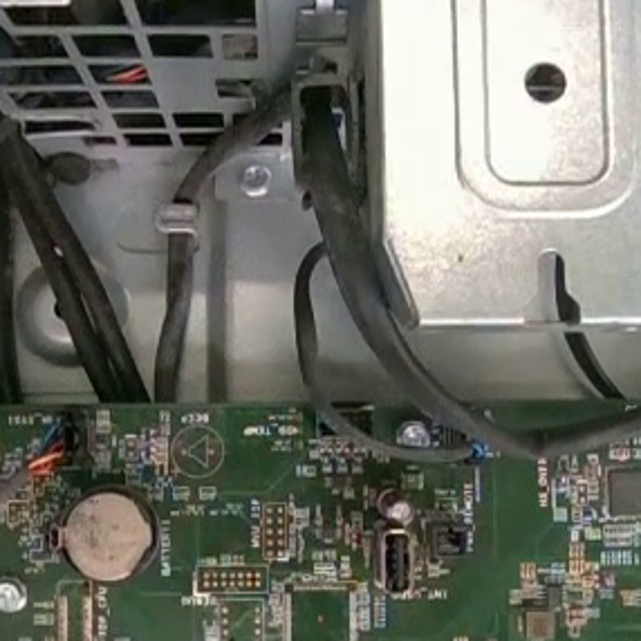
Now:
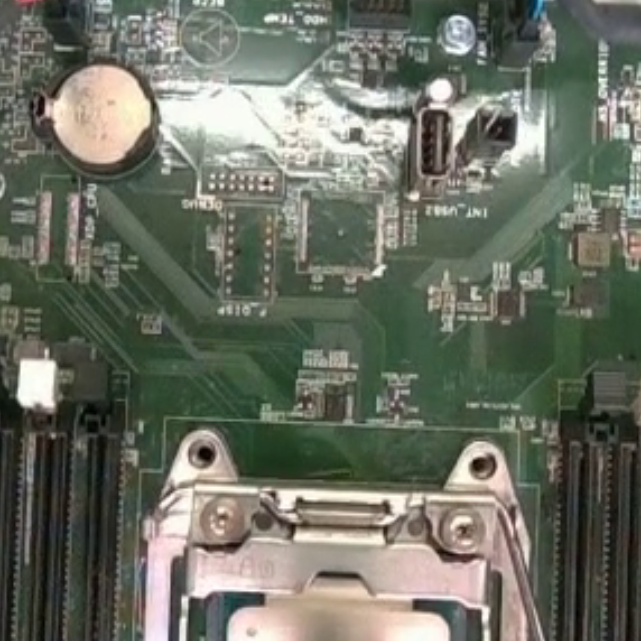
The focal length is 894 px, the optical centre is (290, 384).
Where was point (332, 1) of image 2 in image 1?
[303, 412]
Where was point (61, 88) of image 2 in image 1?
[71, 516]
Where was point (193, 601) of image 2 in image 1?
out of view
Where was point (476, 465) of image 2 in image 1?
out of view
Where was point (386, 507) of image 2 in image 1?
out of view
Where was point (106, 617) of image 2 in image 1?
out of view
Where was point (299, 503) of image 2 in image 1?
out of view
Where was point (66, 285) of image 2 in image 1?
out of view
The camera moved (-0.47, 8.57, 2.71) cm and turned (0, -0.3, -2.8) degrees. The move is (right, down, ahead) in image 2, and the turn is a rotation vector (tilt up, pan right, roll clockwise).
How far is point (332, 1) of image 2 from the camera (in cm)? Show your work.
Match in image 1: (303, 412)
Lens distortion: small
Without the rotation = (303, 412) rotated by (0, 0.3, 2.8) degrees = (306, 413)
Shift in y = 413 - 1 = 412 px
Pixels from centre = 413 - 384 = 29 px
Depth = (focal length · move down - pixels from centre · move ahead) / shift = (894 · 8.57 - 29 · 2.71) / 412 = (7661.58 - 78.59) / 412 = 7582.99 / 412 = 18.4 cm
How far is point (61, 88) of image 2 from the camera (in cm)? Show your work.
Match in image 1: (71, 516)
Lens distortion: small
Without the rotation = (71, 516) rotated by (0, 0.3, 2.8) degrees = (70, 505)
Shift in y = 505 - 88 = 417 px
Pixels from centre = 505 - 384 = 121 px
Depth = (focal length · move down - pixels from centre · move ahead) / shift = (894 · 8.57 - 121 · 2.71) / 417 = (7661.58 - 327.91) / 417 = 7333.67 / 417 = 17.6 cm
